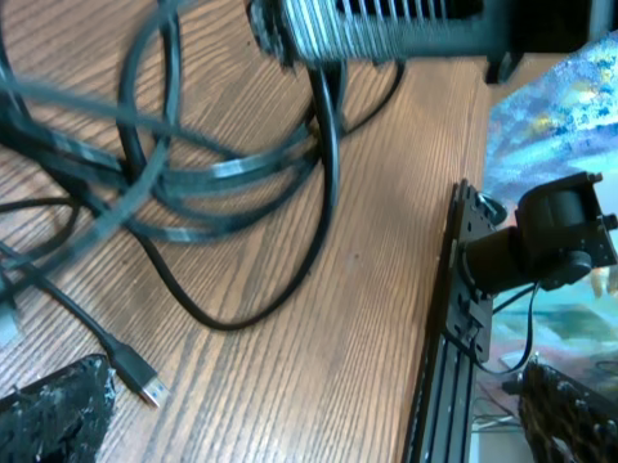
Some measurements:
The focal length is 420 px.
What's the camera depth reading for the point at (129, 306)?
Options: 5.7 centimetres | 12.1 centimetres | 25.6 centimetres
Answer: 25.6 centimetres
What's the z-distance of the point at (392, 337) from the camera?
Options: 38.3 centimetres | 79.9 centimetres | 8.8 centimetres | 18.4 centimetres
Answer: 38.3 centimetres
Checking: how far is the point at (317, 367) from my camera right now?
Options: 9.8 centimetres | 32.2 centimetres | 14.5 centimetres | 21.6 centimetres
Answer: 32.2 centimetres
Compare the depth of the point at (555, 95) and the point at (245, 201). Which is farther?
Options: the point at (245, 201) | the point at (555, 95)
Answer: the point at (555, 95)
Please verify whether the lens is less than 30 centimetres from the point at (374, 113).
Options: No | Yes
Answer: No
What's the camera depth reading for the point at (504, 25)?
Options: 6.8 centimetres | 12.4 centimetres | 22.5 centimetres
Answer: 12.4 centimetres
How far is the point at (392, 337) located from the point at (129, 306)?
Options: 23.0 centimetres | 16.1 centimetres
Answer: 23.0 centimetres
